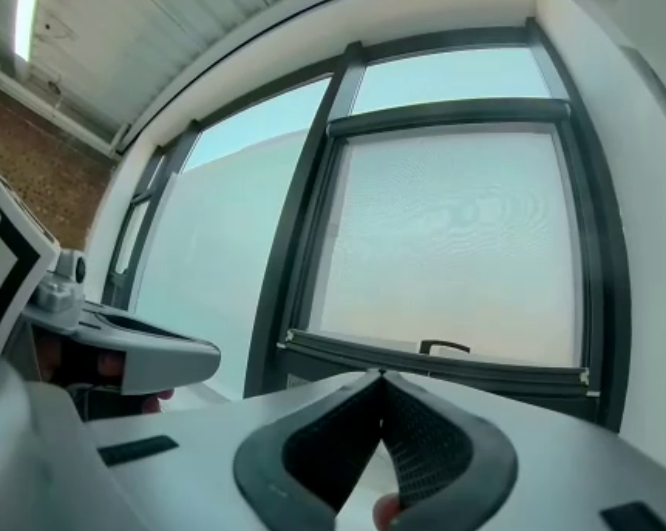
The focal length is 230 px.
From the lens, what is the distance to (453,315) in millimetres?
537

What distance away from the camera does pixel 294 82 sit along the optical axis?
4.111 feet

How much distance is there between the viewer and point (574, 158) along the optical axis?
0.379 meters

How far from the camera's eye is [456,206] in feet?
1.983

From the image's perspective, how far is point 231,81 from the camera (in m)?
1.404

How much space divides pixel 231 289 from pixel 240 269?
0.096 meters

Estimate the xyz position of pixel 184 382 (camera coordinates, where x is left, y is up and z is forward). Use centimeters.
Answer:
(9.6, -7.2, 13.2)

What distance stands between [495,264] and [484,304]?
0.112 meters

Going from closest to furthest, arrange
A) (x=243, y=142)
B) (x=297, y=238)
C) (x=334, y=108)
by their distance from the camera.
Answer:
1. (x=297, y=238)
2. (x=334, y=108)
3. (x=243, y=142)

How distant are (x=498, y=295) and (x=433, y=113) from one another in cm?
59.4

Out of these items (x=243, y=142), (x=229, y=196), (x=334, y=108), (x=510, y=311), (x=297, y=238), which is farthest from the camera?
(x=243, y=142)

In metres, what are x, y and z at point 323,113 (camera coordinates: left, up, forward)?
(0.058, 0.612, 0.848)

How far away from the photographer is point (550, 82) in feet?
1.554

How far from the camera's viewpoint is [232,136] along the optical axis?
1.472 m

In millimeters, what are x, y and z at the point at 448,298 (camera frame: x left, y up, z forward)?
(-300, -90, 555)

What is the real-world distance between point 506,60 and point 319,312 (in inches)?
52.56

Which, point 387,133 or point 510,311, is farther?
point 387,133

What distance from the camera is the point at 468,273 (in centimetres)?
54.3

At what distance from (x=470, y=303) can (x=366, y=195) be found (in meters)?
0.484

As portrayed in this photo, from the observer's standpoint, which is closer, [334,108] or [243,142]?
[334,108]

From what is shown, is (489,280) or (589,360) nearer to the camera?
(589,360)

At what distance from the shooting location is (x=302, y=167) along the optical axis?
0.805 meters

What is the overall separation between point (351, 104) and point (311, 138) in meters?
0.319
